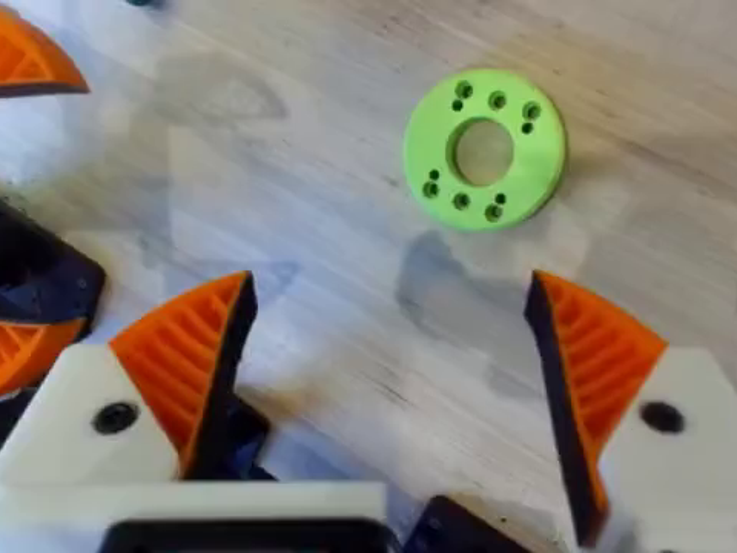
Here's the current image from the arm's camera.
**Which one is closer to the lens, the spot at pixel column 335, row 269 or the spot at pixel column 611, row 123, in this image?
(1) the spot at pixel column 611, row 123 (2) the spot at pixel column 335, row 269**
1

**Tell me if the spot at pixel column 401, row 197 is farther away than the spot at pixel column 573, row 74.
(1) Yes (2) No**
1

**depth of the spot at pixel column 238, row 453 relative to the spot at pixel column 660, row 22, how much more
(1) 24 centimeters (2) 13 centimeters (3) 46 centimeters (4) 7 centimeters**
2

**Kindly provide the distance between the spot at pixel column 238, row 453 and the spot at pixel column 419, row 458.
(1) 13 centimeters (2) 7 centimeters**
1

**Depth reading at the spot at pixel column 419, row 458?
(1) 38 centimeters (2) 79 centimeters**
1

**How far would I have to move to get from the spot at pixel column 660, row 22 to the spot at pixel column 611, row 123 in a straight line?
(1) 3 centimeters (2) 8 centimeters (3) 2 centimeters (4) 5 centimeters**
4

